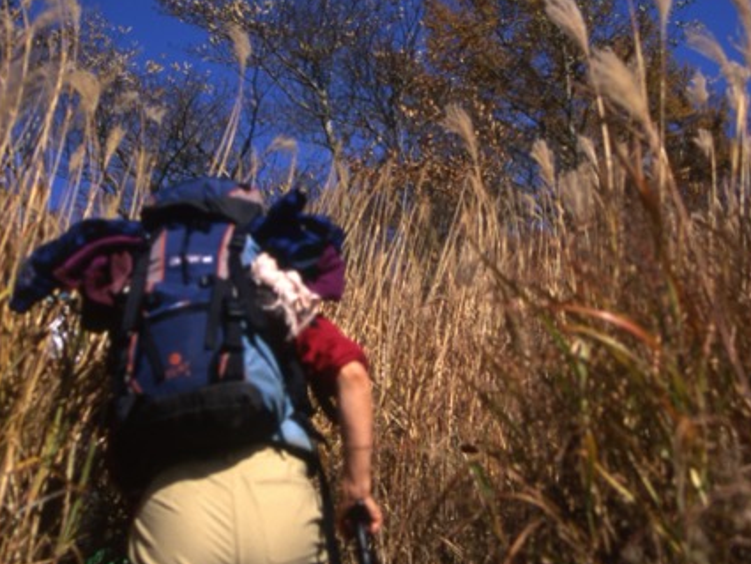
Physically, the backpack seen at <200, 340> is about 0.55 meters in length.
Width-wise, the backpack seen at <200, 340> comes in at 0.35 meters.
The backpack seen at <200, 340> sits 1.91 meters from the camera.
